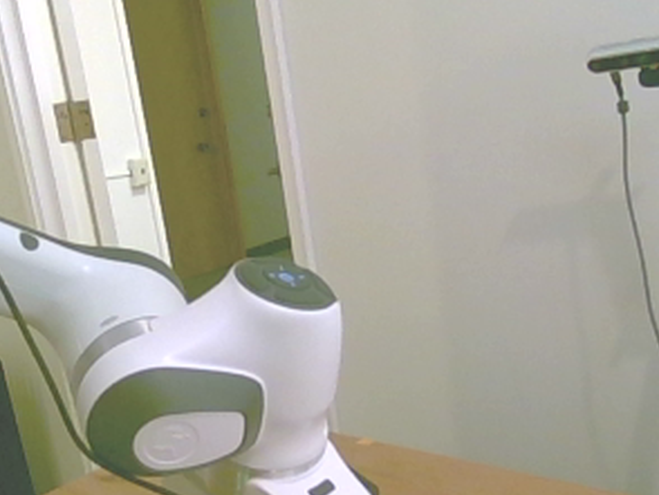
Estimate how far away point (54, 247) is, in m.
0.585
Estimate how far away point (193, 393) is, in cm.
52.6
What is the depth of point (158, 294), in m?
0.591
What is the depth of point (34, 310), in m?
0.591
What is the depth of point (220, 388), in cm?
53.5
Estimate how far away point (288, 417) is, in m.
0.580
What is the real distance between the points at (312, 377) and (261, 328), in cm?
5.3
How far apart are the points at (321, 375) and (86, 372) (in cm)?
14.8
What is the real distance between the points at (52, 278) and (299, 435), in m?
0.196
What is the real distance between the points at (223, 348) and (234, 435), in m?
0.057
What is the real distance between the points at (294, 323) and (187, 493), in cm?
23.6
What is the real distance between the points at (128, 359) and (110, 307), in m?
0.059
